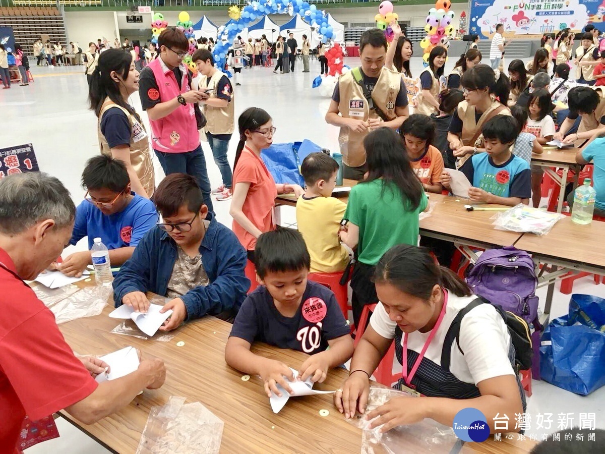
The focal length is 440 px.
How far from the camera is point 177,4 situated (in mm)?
25719

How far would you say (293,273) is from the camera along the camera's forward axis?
1360 mm

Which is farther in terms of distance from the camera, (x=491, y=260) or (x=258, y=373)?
(x=491, y=260)

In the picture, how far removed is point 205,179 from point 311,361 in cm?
236

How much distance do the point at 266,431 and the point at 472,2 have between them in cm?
2231

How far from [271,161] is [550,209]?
8.98 ft

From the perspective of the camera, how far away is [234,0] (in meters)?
25.3

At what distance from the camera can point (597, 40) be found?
39.5 feet

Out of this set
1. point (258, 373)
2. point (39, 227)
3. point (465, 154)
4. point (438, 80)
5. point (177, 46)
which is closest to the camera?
point (39, 227)

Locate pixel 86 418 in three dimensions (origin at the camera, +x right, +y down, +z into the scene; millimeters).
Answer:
(-492, 438, 1011)

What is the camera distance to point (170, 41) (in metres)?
2.79

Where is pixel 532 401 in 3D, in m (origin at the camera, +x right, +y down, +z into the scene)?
(1.07, 0.81, 2.05)

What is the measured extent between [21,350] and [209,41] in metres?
15.8

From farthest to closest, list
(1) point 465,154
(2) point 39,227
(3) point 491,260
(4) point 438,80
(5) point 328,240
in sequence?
(4) point 438,80, (1) point 465,154, (5) point 328,240, (3) point 491,260, (2) point 39,227

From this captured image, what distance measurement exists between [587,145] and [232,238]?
2.89 metres

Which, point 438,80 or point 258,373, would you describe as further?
point 438,80

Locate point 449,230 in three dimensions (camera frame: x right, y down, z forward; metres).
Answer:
(0.80, 0.02, 2.41)

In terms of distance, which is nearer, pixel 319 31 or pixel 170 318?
pixel 170 318

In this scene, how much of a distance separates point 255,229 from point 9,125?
765cm

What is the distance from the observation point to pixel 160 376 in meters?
1.22

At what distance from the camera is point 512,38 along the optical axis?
18.7m

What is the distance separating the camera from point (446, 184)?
9.84ft

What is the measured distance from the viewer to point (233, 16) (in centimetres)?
1065
